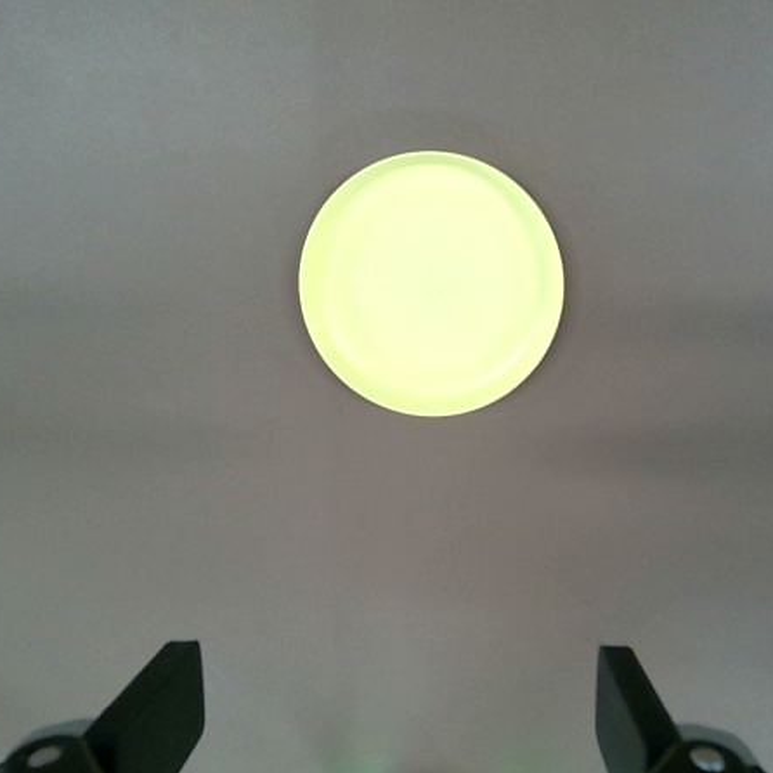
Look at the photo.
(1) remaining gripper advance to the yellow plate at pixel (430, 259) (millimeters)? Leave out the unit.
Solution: 328
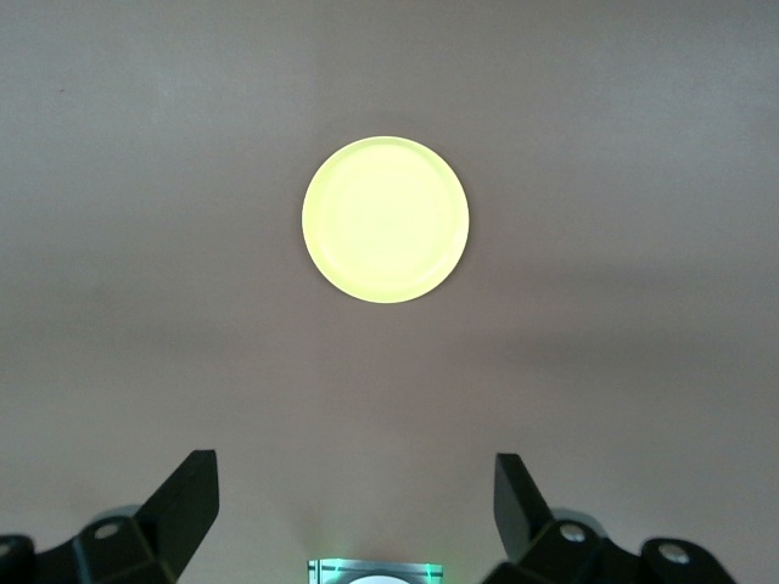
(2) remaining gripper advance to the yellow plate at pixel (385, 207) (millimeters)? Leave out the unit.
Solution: 384
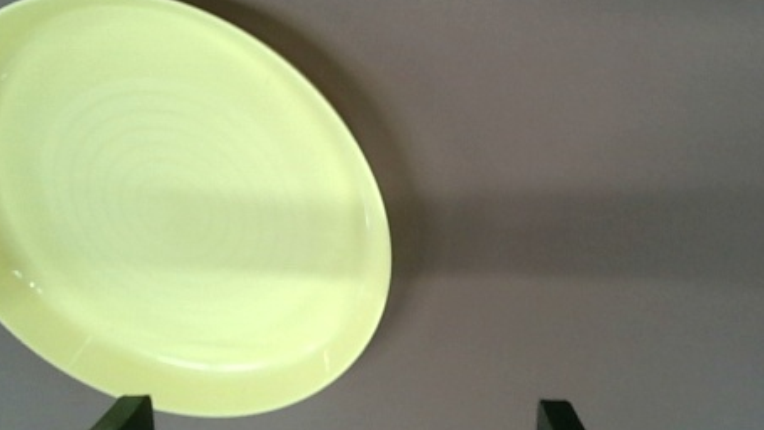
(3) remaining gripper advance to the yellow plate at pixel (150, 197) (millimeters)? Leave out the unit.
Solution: 100
